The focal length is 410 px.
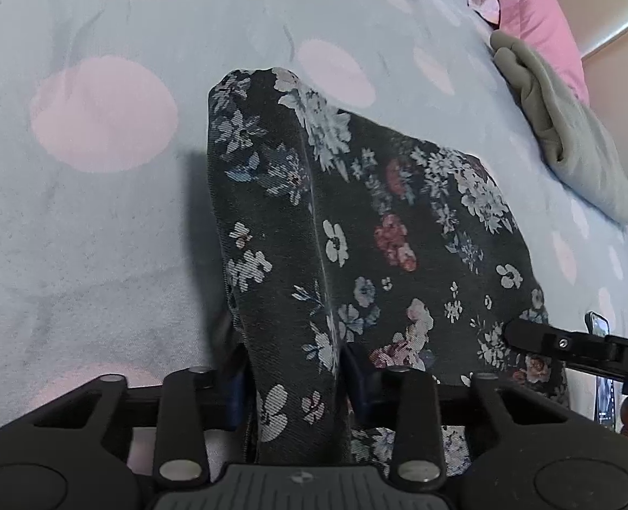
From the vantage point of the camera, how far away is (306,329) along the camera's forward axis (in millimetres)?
123

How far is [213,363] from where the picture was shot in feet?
0.511

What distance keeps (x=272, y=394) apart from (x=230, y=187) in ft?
0.220

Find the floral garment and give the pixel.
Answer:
(353, 230)

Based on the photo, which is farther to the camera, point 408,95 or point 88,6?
point 408,95

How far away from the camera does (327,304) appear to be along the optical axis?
131mm

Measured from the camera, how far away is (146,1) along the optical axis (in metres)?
0.206

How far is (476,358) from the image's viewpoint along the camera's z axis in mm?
200

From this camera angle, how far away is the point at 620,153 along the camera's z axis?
2.896 ft

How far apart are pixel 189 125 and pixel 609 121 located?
1.199m

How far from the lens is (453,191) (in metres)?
0.228

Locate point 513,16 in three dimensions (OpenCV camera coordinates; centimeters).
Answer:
(43.8, -52.2, 70.2)

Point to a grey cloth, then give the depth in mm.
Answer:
[570, 138], 479 mm

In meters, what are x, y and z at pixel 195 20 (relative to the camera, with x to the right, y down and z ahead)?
(-0.075, -0.152, 0.224)

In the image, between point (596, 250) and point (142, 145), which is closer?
point (142, 145)

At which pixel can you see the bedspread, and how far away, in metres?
(27, 220), 0.131 metres

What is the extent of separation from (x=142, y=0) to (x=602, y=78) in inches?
48.47

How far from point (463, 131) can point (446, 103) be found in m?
0.034

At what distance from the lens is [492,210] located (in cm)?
24.8

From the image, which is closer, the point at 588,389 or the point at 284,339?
the point at 284,339
